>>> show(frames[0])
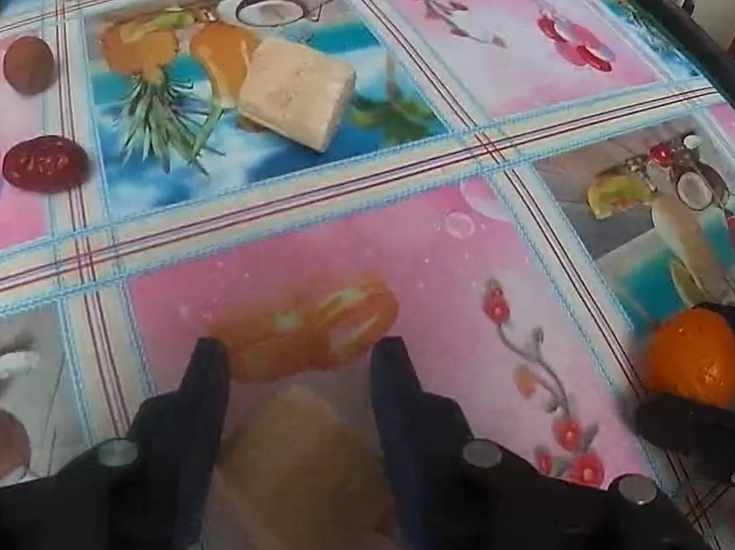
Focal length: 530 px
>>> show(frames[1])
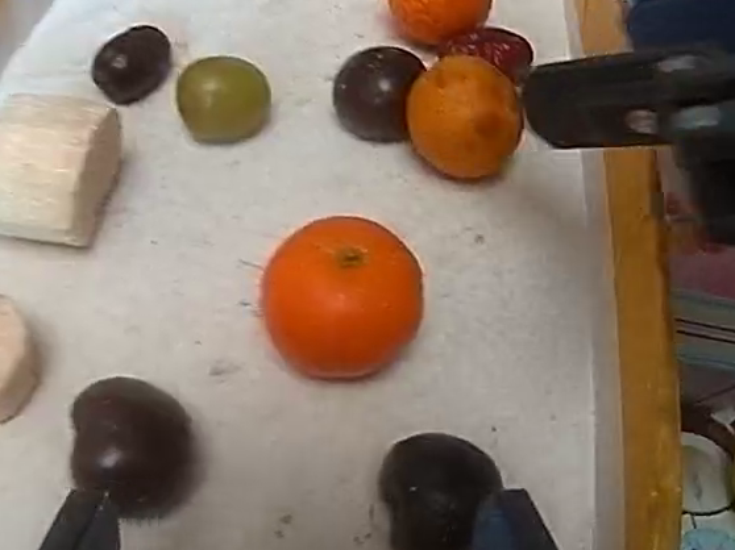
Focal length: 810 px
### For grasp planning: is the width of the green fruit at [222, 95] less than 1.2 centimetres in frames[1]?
no

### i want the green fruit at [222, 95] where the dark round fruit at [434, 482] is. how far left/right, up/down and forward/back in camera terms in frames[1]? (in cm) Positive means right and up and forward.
4.6, -8.9, -6.5

